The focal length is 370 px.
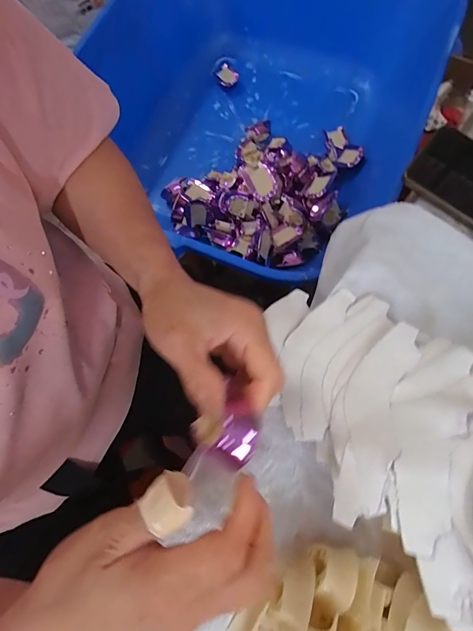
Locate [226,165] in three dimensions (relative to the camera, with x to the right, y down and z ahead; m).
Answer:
(-0.019, -0.280, 0.681)

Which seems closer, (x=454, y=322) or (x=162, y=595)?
(x=162, y=595)

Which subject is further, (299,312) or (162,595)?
(299,312)

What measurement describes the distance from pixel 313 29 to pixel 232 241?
1.720 ft

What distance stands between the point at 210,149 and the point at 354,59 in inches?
12.44

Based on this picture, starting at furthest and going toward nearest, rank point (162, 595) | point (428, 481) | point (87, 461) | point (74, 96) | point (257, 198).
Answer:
point (257, 198), point (87, 461), point (74, 96), point (428, 481), point (162, 595)

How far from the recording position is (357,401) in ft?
0.871

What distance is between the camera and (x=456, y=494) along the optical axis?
0.212 meters

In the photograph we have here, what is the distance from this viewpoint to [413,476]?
8.71 inches

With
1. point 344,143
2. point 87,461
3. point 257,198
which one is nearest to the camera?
point 87,461

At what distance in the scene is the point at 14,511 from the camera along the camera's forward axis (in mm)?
351

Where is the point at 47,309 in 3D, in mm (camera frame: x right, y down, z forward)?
(-129, -4, 249)

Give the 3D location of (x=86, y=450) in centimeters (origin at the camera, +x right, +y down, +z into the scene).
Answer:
(-14.9, 13.4, 36.3)

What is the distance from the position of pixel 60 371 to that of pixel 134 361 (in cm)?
12.4

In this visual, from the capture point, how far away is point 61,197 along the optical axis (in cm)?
29.8

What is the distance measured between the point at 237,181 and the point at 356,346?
39.0 cm

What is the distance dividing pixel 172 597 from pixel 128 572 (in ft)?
0.072

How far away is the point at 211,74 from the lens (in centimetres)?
71.5

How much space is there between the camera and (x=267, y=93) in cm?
73.1

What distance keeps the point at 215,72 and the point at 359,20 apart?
0.887 ft

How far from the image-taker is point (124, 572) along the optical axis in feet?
0.526

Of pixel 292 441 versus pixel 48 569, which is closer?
pixel 48 569

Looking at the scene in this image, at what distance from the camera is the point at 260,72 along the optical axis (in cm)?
73.1
